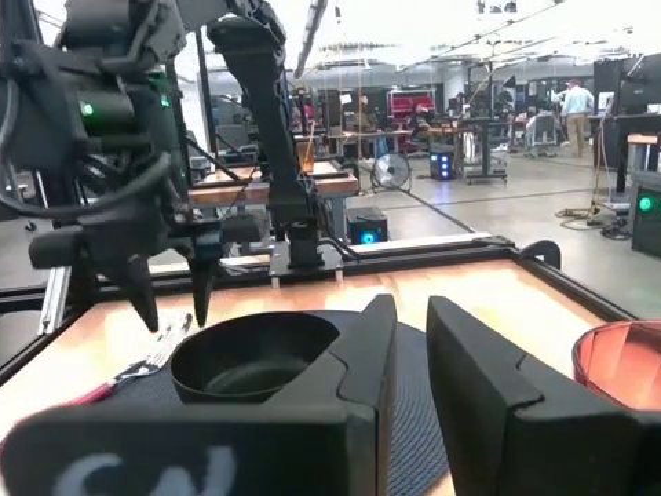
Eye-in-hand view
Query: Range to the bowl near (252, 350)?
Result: Depth: 538 millimetres.
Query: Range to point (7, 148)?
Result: Depth: 288 millimetres.
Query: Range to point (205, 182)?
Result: Depth: 2341 millimetres.
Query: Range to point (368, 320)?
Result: Depth: 89 millimetres.
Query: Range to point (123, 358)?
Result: Depth: 577 millimetres.
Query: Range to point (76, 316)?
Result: Depth: 731 millimetres.
